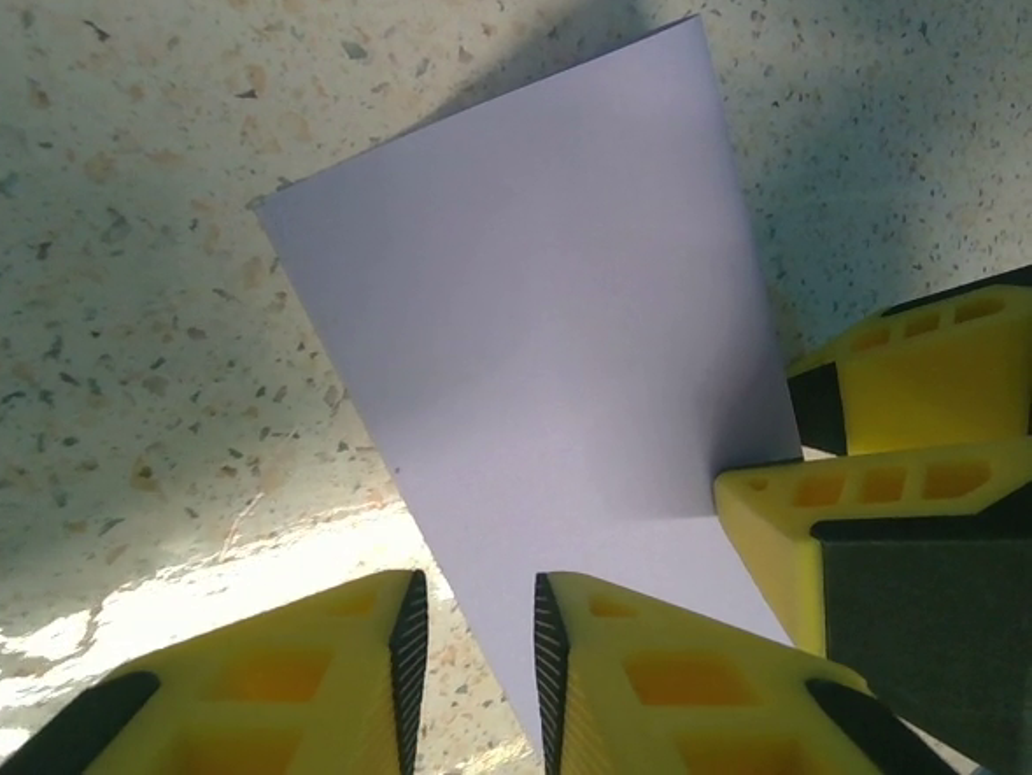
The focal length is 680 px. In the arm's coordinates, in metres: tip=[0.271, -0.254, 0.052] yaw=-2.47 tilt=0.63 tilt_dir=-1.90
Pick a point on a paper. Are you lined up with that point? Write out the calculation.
Paper: at (544, 318)
Going straight down, the gripper lands at: (365, 507)
Offset right in the image: about 0.038 m
Offset up in the image: about 0.034 m
Image right, in the arm's axes = (cos(yaw), sin(yaw)) = (cos(-2.47), sin(-2.47)) = (-0.783, -0.622)
Image up, in the arm's axes = (-sin(yaw), cos(yaw)) = (0.622, -0.783)
Move = offset right * image right + offset up * image up = 0.038 * (-0.783, -0.622) + 0.034 * (0.622, -0.783) = (-0.009, -0.050) m
Target = tip + move = (0.271, -0.254) + (-0.009, -0.050) = (0.262, -0.304) m
Distance to move = sqrt((-0.009)^2 + (-0.050)^2) = 0.051 m
Lined up (within 0.02 m)? 0.051 >= 0.02, so no
